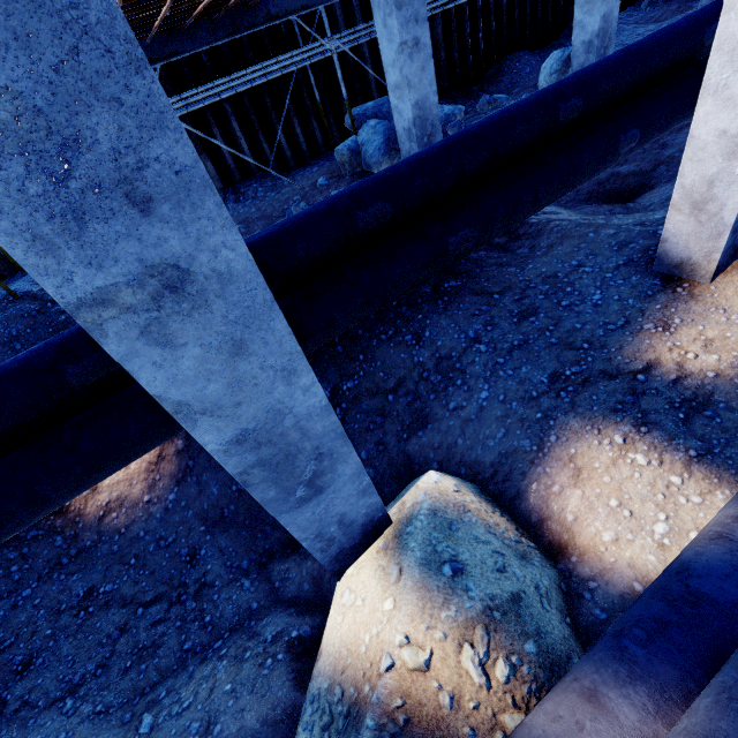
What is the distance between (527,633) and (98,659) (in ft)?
15.0

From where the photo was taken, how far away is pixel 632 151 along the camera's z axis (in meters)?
5.59

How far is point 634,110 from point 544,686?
7151 millimetres

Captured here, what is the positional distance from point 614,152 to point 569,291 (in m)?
2.36

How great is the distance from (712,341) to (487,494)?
274 cm

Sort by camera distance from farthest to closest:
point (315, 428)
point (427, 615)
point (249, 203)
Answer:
point (249, 203), point (427, 615), point (315, 428)

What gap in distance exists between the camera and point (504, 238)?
250 inches

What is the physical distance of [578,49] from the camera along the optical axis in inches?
326

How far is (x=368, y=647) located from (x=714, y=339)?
14.1ft

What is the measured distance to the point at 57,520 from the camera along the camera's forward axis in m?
5.07

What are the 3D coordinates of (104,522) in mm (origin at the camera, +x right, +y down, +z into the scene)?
(-3594, 2091, 5012)

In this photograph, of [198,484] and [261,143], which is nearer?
[198,484]

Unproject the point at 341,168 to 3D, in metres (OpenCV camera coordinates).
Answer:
(-0.63, -4.65, 8.57)

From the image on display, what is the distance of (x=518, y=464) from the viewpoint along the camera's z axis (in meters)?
3.78

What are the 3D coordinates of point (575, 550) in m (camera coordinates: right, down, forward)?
(1.79, 1.57, 3.19)

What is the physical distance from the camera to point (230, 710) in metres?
3.04

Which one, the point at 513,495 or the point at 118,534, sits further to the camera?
the point at 118,534

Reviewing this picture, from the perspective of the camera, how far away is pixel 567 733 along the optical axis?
67.1 inches

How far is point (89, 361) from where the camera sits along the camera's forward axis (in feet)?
11.2

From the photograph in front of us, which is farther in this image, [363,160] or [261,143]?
[261,143]

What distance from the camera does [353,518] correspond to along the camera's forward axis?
8.59 ft

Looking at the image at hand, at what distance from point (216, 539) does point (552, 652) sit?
391cm

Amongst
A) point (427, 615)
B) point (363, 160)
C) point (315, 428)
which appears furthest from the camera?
point (363, 160)
